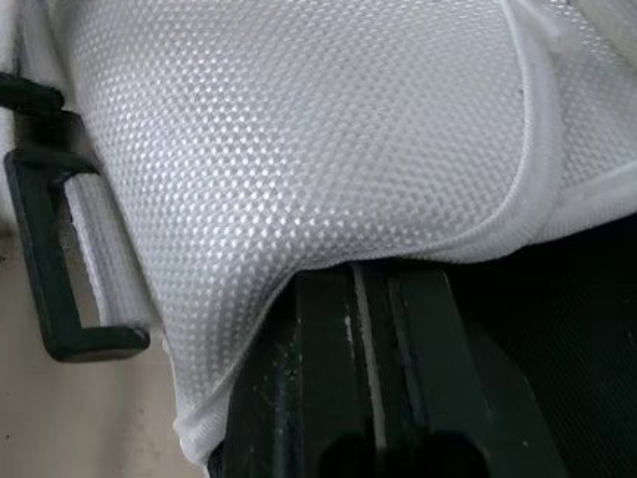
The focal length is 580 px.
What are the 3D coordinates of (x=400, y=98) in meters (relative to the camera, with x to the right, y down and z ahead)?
(0.012, -0.020, 0.081)

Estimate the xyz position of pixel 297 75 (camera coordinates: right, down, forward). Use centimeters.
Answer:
(-0.3, -2.3, 8.1)

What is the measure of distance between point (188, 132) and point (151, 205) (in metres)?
0.01

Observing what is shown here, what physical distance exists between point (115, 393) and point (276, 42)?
0.270 feet

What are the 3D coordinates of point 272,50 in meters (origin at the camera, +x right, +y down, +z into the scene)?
(-0.007, -0.028, 0.085)

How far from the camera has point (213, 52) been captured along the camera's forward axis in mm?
86

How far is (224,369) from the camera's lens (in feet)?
0.27

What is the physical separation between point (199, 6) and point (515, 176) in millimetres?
55

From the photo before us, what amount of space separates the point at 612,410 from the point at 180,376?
0.225 ft

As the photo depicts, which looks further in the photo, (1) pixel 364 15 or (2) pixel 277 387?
(1) pixel 364 15

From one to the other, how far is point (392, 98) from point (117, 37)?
0.153 feet

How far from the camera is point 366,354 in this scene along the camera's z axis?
63 millimetres

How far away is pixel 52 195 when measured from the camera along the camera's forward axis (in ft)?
0.32

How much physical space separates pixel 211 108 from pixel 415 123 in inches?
1.12

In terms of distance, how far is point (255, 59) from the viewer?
0.08m

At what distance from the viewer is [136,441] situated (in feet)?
0.39

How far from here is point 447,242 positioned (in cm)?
7.7

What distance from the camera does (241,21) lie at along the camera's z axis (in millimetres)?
89

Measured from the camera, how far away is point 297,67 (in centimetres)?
8.2

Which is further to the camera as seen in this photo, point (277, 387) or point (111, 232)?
point (111, 232)

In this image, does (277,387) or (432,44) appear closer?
(277,387)
